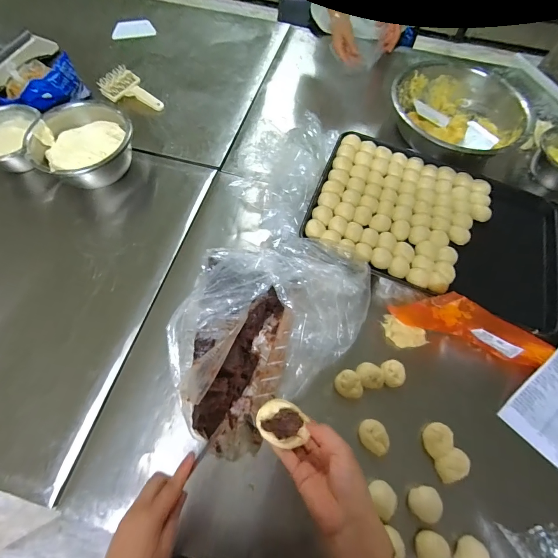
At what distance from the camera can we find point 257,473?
0.562 metres

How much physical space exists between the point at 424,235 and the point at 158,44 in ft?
3.750

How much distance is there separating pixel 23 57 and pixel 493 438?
1661 mm

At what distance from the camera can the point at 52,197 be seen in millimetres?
948

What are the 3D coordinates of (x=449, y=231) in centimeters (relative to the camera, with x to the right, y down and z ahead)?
(41.8, -11.7, 77.6)

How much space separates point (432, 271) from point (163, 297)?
61.4 centimetres

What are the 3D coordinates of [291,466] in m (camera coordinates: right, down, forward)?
(0.015, 0.230, 0.389)

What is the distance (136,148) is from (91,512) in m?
0.846

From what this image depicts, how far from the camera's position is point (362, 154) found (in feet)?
2.757

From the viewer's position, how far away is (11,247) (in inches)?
30.38

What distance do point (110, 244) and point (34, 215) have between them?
0.911 feet

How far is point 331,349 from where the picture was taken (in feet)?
2.052

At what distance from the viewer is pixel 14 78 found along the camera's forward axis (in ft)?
3.152

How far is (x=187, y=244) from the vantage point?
78.1cm

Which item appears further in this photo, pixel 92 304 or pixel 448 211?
pixel 448 211

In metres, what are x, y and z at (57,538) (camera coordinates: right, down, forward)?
(-0.828, 0.970, 1.181)

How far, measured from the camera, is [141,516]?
0.348m

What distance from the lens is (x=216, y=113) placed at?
99.5 centimetres

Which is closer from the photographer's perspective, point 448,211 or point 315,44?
point 448,211

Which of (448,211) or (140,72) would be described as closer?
(448,211)

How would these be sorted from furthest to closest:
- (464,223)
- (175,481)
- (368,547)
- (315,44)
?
(315,44) → (464,223) → (175,481) → (368,547)

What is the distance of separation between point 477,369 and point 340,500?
538 millimetres

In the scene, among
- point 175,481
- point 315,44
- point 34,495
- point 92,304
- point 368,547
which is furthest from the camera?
point 315,44
